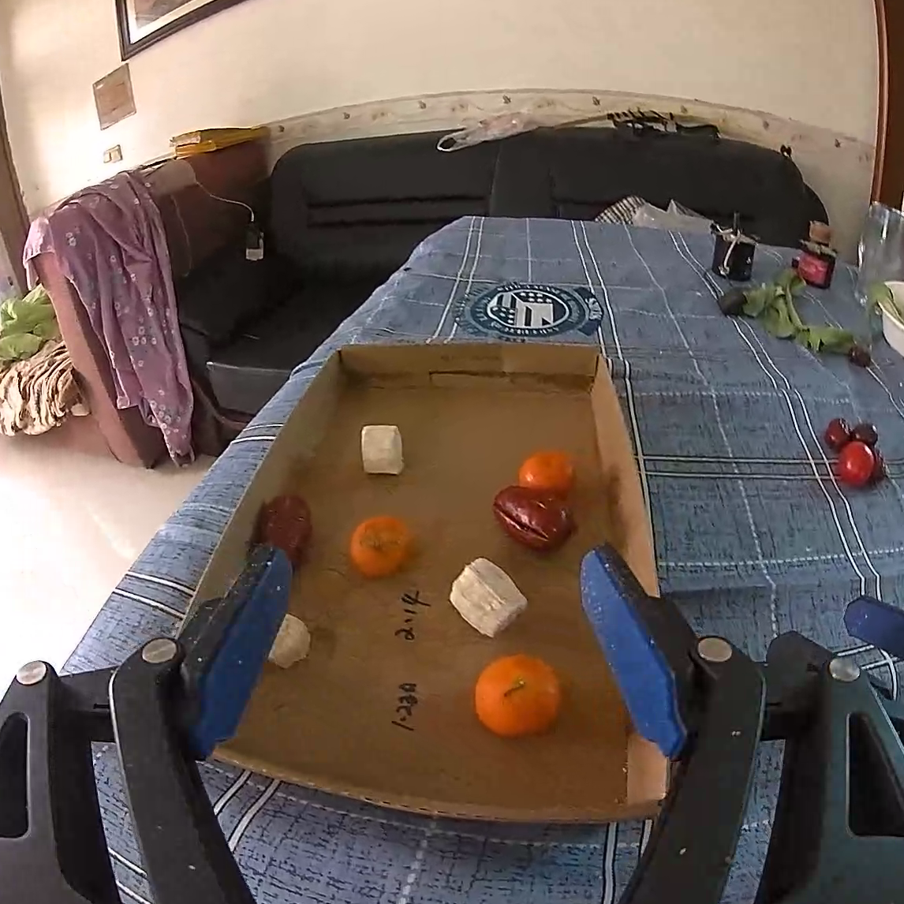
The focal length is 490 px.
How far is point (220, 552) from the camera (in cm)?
22.4
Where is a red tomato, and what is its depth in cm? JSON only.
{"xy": [850, 474], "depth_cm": 24.8}
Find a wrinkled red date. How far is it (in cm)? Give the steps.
Position in the image: (535, 520)
Opposite edges: (524, 544), (542, 491)
Size in the image = √((542 − 524)² + (544 − 491)²) = 56 px
Actual size ≈ 2.9 cm
Depth = focal length × actual size ÷ size in the image = 490 × 2.9 ÷ 56 = 25.4 cm
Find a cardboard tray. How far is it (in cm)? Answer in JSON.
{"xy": [329, 722], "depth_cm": 18.2}
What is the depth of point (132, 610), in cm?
22.5
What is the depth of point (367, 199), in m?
1.433
